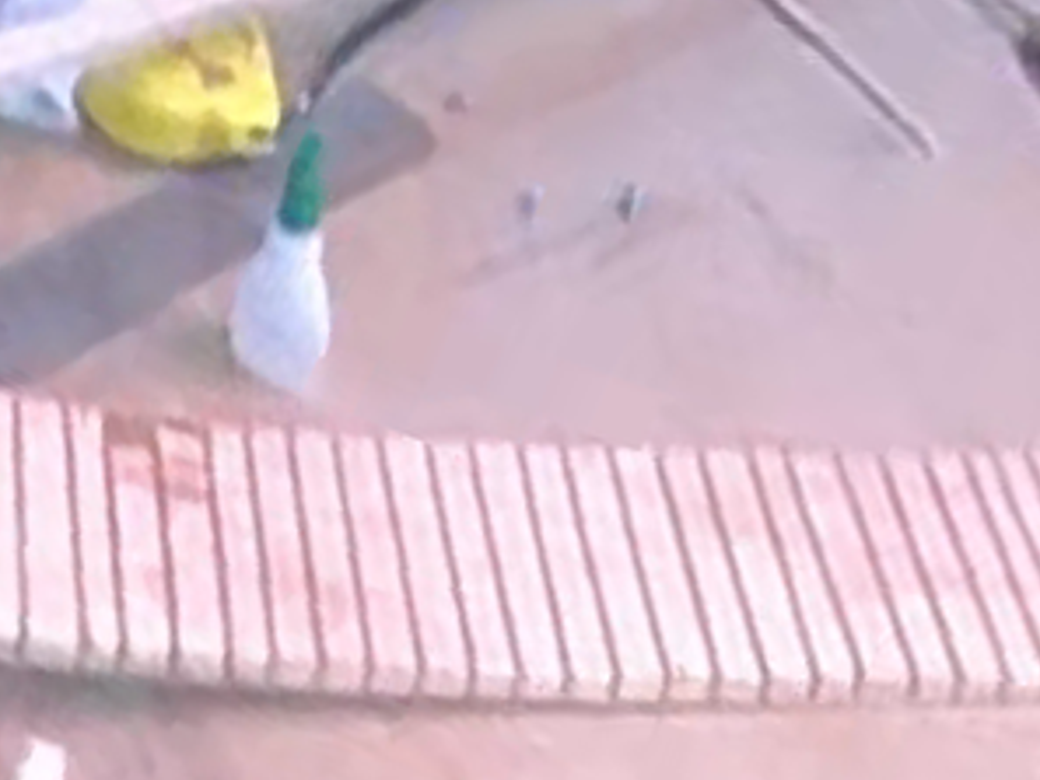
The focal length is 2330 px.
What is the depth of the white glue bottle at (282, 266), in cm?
73.3
